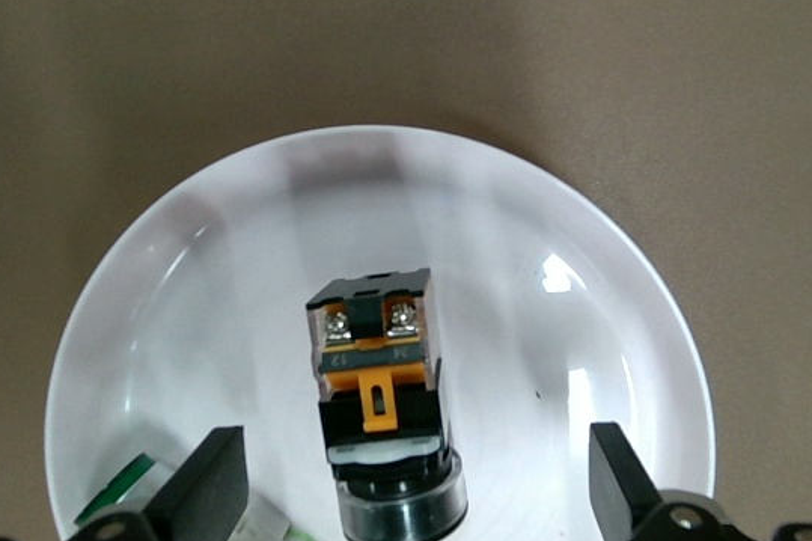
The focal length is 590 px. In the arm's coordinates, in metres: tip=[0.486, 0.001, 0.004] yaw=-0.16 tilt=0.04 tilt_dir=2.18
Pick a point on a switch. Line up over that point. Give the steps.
Switch: at (375, 386)
Spot straight below the gripper: (416, 434)
Gap right in the image: about -0.008 m
Gap up in the image: about 0.023 m
Image right, in the arm's axes = (cos(yaw), sin(yaw)) = (cos(-0.16), sin(-0.16)) = (0.987, -0.159)
Image up, in the arm's axes = (-sin(yaw), cos(yaw)) = (0.159, 0.987)
Move = gap right * image right + gap up * image up = -0.008 * (0.987, -0.159) + 0.023 * (0.159, 0.987) = (-0.004, 0.024) m
New position = tip + move = (0.486, 0.001) + (-0.004, 0.024) = (0.482, 0.025) m
Distance to move = sqrt((-0.004)^2 + 0.024^2) = 0.024 m
Lined up before moving (within 0.02 m)? 0.024 >= 0.02, so no
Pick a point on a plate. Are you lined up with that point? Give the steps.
Plate: at (573, 250)
Spot straight below the gripper: (416, 434)
Gap right in the image: about 0.044 m
Gap up in the image: about 0.051 m
Image right, in the arm's axes = (cos(yaw), sin(yaw)) = (cos(-0.16), sin(-0.16)) = (0.987, -0.159)
Image up, in the arm's axes = (-sin(yaw), cos(yaw)) = (0.159, 0.987)
Move = gap right * image right + gap up * image up = 0.044 * (0.987, -0.159) + 0.051 * (0.159, 0.987) = (0.052, 0.043) m
New position = tip + move = (0.486, 0.001) + (0.052, 0.043) = (0.538, 0.044) m
Distance to move = sqrt(0.052^2 + 0.043^2) = 0.067 m
Lined up (within 0.02 m)? 0.067 >= 0.02, so no
